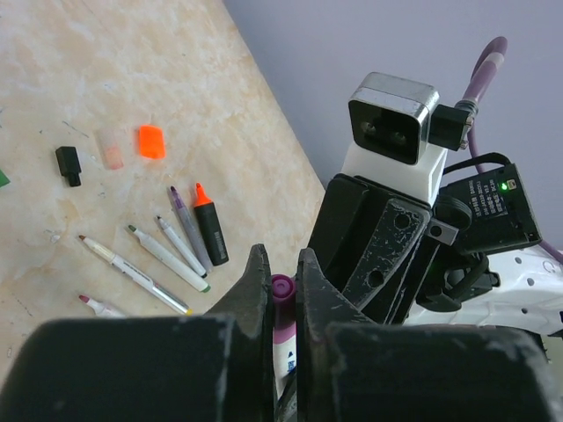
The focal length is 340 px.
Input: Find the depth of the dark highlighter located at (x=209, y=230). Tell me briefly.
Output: Around 40.1 cm.
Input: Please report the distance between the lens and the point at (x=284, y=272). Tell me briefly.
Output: Looks like 11.0 cm.
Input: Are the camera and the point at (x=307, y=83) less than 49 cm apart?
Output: No.
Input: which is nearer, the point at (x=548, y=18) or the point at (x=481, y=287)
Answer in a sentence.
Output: I'd say the point at (x=481, y=287).
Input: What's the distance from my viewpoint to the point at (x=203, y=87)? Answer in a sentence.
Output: The depth is 47.1 cm.
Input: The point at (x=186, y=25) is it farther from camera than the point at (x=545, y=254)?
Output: Yes.
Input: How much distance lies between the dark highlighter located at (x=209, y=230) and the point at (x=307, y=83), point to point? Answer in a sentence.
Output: I get 38.7 cm.
